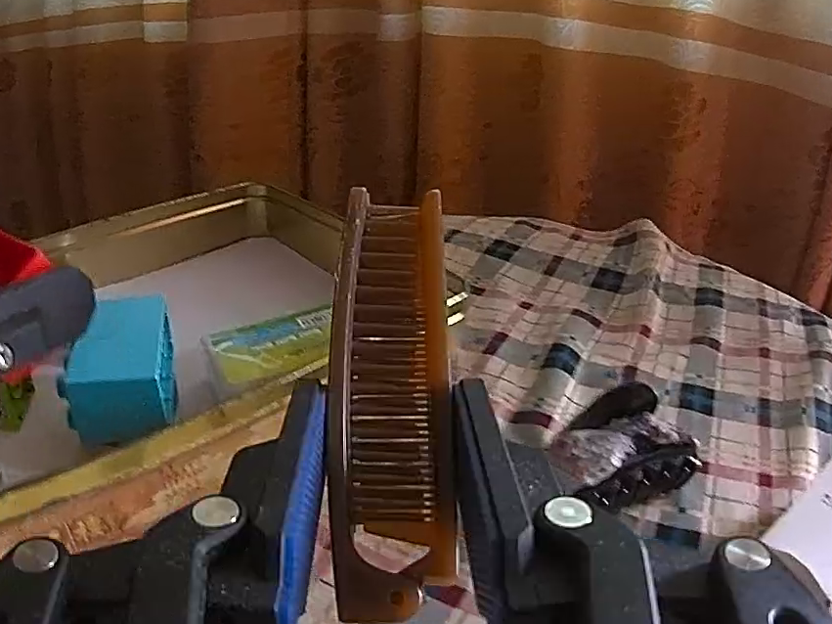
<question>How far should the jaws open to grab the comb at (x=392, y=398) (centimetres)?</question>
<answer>Around 2.3 centimetres.</answer>
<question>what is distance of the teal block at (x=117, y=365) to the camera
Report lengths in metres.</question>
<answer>Around 0.208 metres.</answer>
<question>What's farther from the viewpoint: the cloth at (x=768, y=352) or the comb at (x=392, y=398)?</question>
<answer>The cloth.</answer>
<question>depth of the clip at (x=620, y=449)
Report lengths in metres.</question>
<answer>Around 0.214 metres.</answer>
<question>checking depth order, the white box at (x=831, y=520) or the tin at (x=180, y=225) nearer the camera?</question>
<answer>The white box.</answer>
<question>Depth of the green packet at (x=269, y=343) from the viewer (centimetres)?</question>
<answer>Around 26.8 centimetres.</answer>
